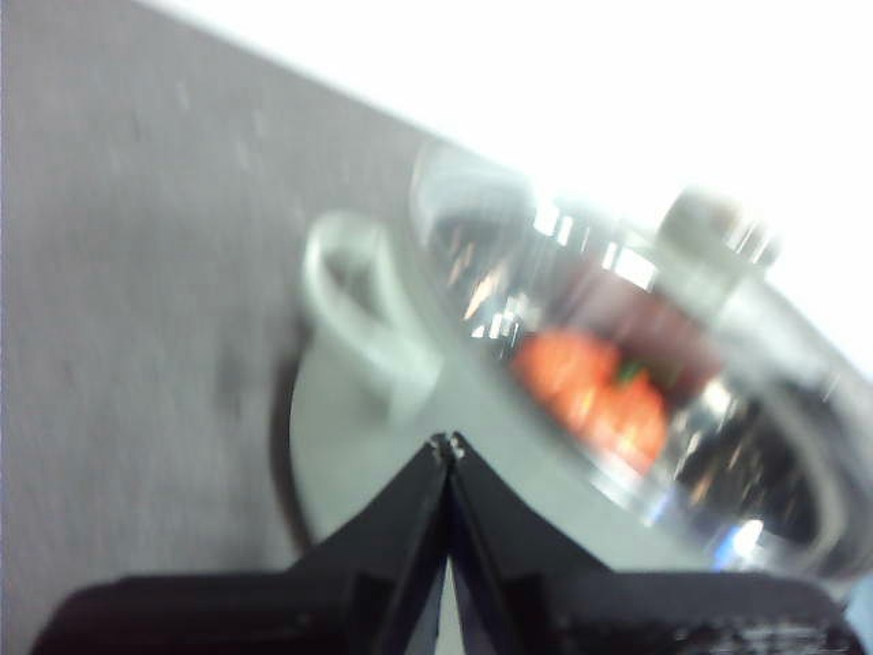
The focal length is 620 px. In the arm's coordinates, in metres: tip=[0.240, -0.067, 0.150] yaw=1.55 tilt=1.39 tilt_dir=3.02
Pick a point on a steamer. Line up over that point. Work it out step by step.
Steamer: at (370, 452)
Going straight down, the gripper lands: below the image
Error right in the image ≈ 0.008 m
Error up in the image ≈ 0.070 m
Image right, in the arm's axes = (cos(yaw), sin(yaw)) = (cos(1.55), sin(1.55)) = (0.021, 1.000)
Image up, in the arm's axes = (-sin(yaw), cos(yaw)) = (-1.000, 0.021)
Move = error right × image right + error up × image up = 0.008 × (0.021, 1.000) + 0.070 × (-1.000, 0.021) = (-0.070, 0.009) m
Target = tip + move = (0.240, -0.067) + (-0.070, 0.009) = (0.170, -0.058) m
Distance to move = √((-0.070)² + 0.009²) = 0.071 m
Lined up already (within 0.02 m)? 0.071 ≥ 0.02, so no
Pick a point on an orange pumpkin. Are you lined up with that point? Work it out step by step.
Orange pumpkin: at (594, 393)
Going straight down, the gripper lands: below the image
Error right in the image ≈ 0.101 m
Error up in the image ≈ 0.130 m
Image right, in the arm's axes = (cos(yaw), sin(yaw)) = (cos(1.55), sin(1.55)) = (0.021, 1.000)
Image up, in the arm's axes = (-sin(yaw), cos(yaw)) = (-1.000, 0.021)
Move = error right × image right + error up × image up = 0.101 × (0.021, 1.000) + 0.130 × (-1.000, 0.021) = (-0.128, 0.104) m
Target = tip + move = (0.240, -0.067) + (-0.128, 0.104) = (0.112, 0.037) m
Distance to move = √((-0.128)² + 0.104²) = 0.165 m
Lined up (within 0.02 m)? 0.165 ≥ 0.02, so no
